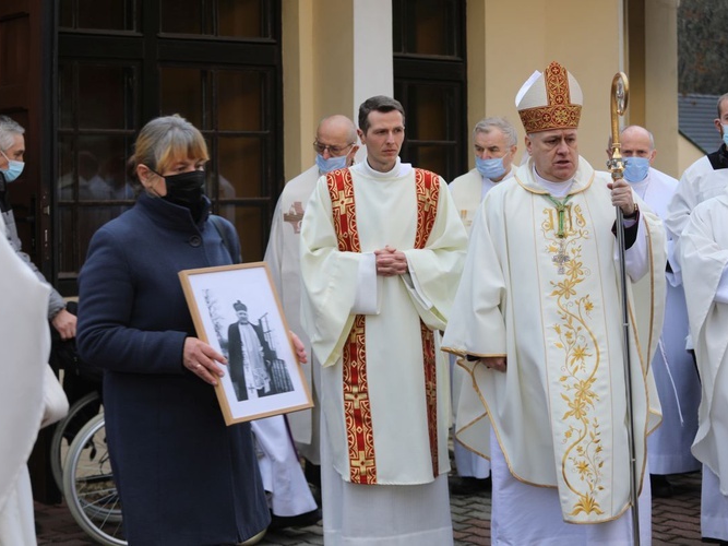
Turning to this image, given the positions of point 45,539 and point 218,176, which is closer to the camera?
point 45,539

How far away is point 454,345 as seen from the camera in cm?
543

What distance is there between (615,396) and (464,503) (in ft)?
6.80

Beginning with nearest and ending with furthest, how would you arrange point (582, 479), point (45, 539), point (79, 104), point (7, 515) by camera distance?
point (7, 515) → point (582, 479) → point (45, 539) → point (79, 104)

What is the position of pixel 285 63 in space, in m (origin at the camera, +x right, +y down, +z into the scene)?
(-0.55, -1.47, 9.36)

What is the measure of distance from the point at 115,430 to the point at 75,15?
5018 millimetres

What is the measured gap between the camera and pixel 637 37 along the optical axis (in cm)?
1266

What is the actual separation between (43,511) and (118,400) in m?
3.14

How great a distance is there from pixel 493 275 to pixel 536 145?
1.89 ft

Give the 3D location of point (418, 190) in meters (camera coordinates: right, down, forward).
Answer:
(0.24, -0.37, 5.96)

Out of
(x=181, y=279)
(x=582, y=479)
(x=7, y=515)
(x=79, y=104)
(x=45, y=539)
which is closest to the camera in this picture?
(x=7, y=515)

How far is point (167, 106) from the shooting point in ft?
29.6

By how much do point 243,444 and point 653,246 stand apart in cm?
196

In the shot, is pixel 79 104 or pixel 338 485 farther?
pixel 79 104

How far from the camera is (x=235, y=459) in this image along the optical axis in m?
4.30

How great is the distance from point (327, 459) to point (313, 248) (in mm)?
947

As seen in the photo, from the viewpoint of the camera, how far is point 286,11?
367 inches

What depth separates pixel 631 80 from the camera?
1279 cm

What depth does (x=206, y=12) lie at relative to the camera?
9.07 m

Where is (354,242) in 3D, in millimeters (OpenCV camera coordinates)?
(-44, -133, 5906)

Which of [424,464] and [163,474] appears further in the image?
[424,464]

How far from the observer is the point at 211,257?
4.35m

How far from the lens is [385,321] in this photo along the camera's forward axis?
583cm
